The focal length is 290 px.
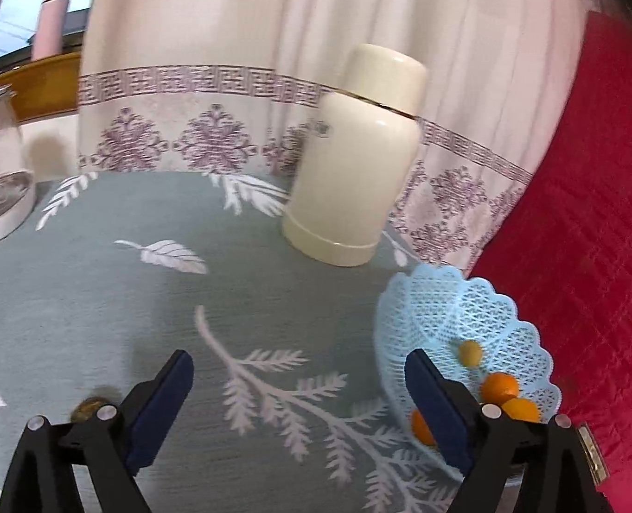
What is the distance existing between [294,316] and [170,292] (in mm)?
112

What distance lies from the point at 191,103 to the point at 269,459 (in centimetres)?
48.9

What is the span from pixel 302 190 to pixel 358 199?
65 mm

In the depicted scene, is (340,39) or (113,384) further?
(340,39)

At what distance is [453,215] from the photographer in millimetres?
703

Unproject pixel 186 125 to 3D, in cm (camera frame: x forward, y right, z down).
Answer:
(41.1, -21.5, -22.7)

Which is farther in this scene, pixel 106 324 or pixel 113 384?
pixel 106 324

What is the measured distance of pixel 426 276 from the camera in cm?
26.3

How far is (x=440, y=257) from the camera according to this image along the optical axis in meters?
0.775

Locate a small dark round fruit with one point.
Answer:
[88, 407]

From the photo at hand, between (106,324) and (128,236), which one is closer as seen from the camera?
(106,324)

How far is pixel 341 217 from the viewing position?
11.92 inches

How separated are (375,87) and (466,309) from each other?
246 millimetres

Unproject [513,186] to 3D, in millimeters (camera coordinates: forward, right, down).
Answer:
(809, 700, -256)

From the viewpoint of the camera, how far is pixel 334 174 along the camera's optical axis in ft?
0.922

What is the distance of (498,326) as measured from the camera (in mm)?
261

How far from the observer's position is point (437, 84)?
43.8 cm

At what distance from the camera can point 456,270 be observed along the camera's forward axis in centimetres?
27.2
